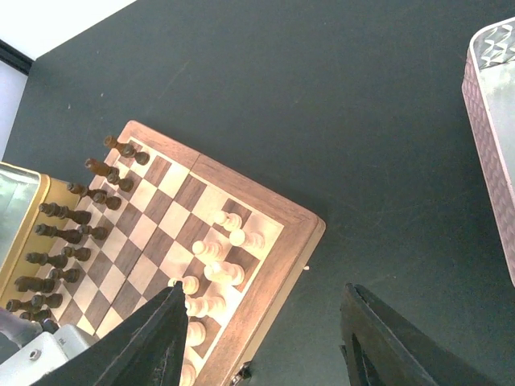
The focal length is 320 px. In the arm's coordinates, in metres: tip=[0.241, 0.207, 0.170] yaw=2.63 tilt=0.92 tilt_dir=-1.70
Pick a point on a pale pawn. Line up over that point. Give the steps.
Pale pawn: at (240, 239)
Where the gripper would land: (360, 312)
Error right in the image ≈ -0.070 m
Error up in the image ≈ 0.051 m
Image right, in the arm's axes = (cos(yaw), sin(yaw)) = (cos(2.63), sin(2.63)) = (-0.872, 0.490)
Image up, in the arm's axes = (-sin(yaw), cos(yaw)) = (-0.490, -0.872)
Move = error right · image right + error up · image up = -0.070 · (-0.872, 0.490) + 0.051 · (-0.490, -0.872) = (0.036, -0.079) m
Target = tip + move = (0.241, 0.207) + (0.036, -0.079) = (0.277, 0.128) m
Length of the move = √(0.036² + (-0.079)²) = 0.087 m
Lined up already (within 0.02 m)? 0.087 ≥ 0.02, so no
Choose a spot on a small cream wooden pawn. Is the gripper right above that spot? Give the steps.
Small cream wooden pawn: at (222, 273)
Where the gripper would land: (360, 312)
Error right in the image ≈ -0.086 m
Error up in the image ≈ 0.028 m
Image right, in the arm's axes = (cos(yaw), sin(yaw)) = (cos(2.63), sin(2.63)) = (-0.872, 0.490)
Image up, in the arm's axes = (-sin(yaw), cos(yaw)) = (-0.490, -0.872)
Move = error right · image right + error up · image up = -0.086 · (-0.872, 0.490) + 0.028 · (-0.490, -0.872) = (0.061, -0.067) m
Target = tip + move = (0.241, 0.207) + (0.061, -0.067) = (0.302, 0.140) m
Length of the move = √(0.061² + (-0.067)²) = 0.091 m
Lined up (within 0.02 m)? 0.091 ≥ 0.02, so no
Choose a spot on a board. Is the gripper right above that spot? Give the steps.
Board: at (181, 186)
Where the gripper would land: (360, 312)
Error right in the image ≈ -0.157 m
Error up in the image ≈ 0.121 m
Image right, in the arm's axes = (cos(yaw), sin(yaw)) = (cos(2.63), sin(2.63)) = (-0.872, 0.490)
Image up, in the arm's axes = (-sin(yaw), cos(yaw)) = (-0.490, -0.872)
Move = error right · image right + error up · image up = -0.157 · (-0.872, 0.490) + 0.121 · (-0.490, -0.872) = (0.078, -0.182) m
Target = tip + move = (0.241, 0.207) + (0.078, -0.182) = (0.319, 0.025) m
Length of the move = √(0.078² + (-0.182)²) = 0.198 m
Lined up (within 0.02 m)? 0.198 ≥ 0.02, so no
